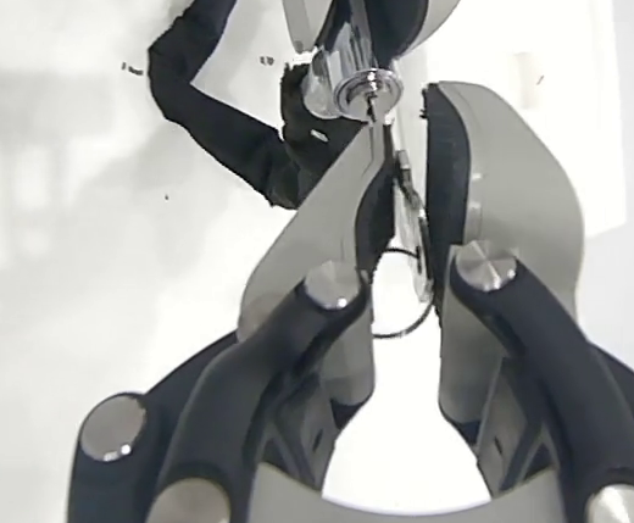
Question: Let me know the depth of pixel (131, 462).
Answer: I'd estimate 7.9 centimeters.

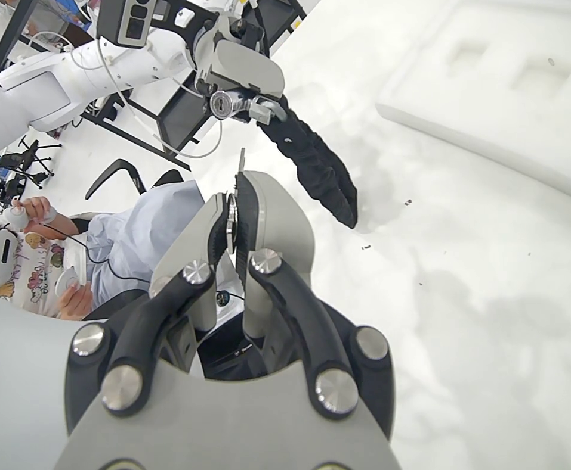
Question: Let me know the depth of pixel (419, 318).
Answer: I'd estimate 37.2 centimeters.

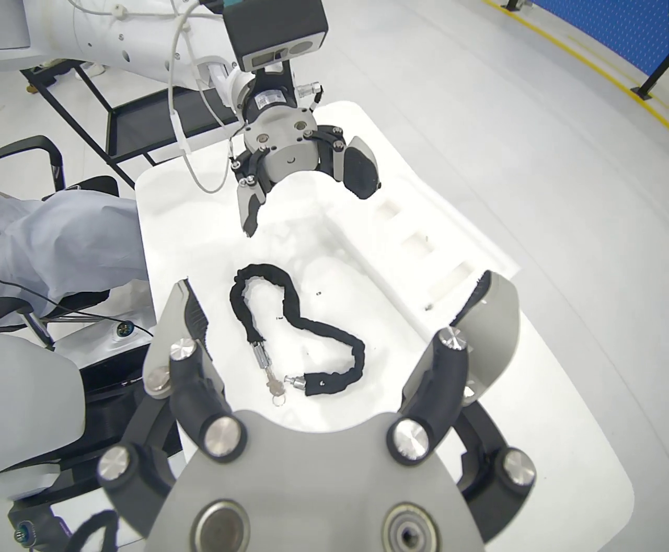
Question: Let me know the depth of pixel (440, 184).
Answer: I'd estimate 127.3 centimeters.

